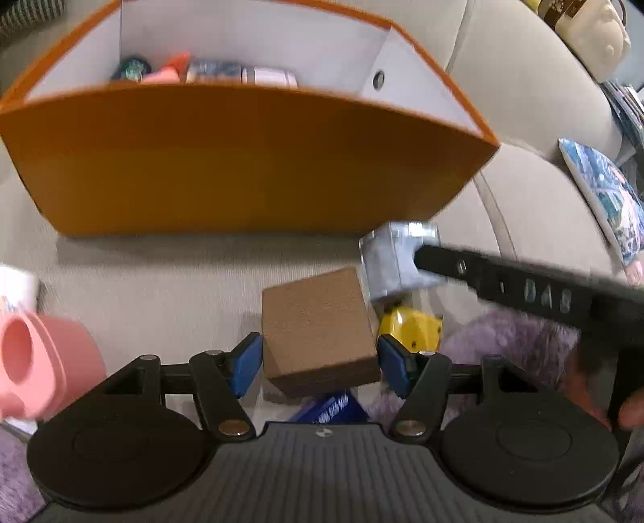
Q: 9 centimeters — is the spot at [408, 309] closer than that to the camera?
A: no
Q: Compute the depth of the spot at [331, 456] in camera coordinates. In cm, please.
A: approx. 5.1 centimeters
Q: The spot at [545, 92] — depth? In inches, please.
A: approx. 15.8 inches
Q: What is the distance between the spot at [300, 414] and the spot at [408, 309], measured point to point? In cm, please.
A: approx. 10.7 centimeters
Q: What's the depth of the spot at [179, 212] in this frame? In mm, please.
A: approx. 162 millimeters
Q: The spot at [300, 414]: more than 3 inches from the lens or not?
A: yes
